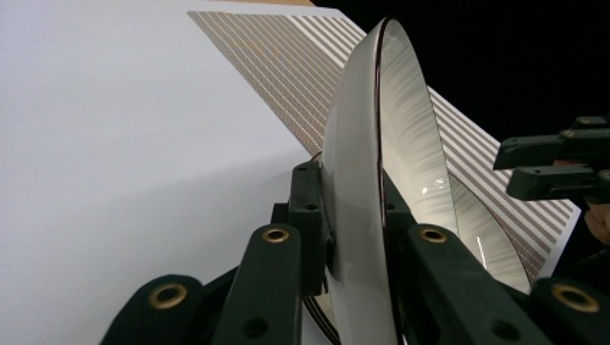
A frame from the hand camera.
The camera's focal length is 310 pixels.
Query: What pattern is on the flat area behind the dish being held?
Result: It has a pattern of parallel stripes.
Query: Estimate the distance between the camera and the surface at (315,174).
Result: Approx. 11.2 cm
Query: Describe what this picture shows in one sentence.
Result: A dark gripper holds a pale dish with a dark rim upright above a white surface, with another dish beneath it and a striped area behind.
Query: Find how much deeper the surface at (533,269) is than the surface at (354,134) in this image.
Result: Approx. 20.9 cm
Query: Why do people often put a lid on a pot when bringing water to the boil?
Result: A lid traps heat, so the water boils sooner.
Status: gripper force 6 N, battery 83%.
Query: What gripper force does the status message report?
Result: The reported gripper force is 6 N.
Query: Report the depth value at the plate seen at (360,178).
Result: Approx. 7.9 cm
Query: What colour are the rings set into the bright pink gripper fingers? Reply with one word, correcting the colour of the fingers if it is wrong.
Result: Black
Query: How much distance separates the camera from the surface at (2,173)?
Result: Approx. 18.0 cm
